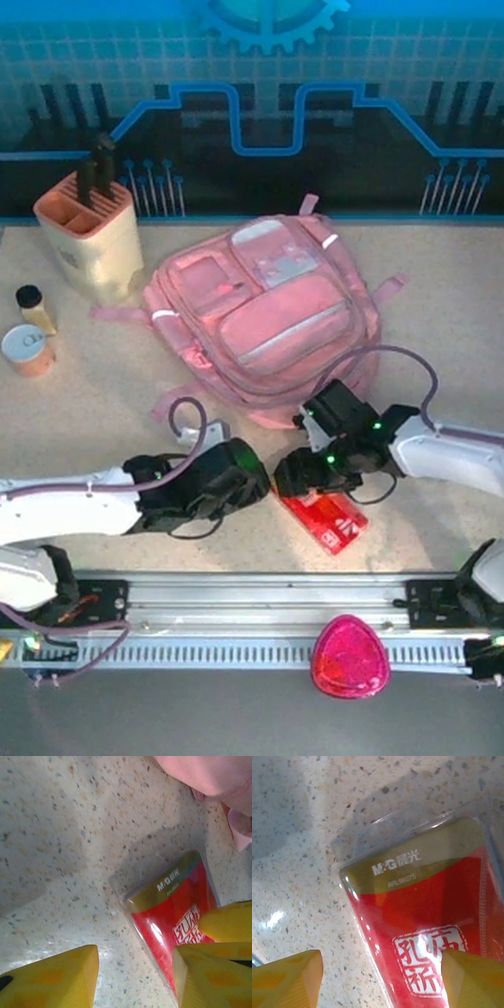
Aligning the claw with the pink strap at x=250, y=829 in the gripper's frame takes 12.5 centimetres right and 2.3 centimetres up.
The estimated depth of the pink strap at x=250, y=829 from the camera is 22.0 centimetres.
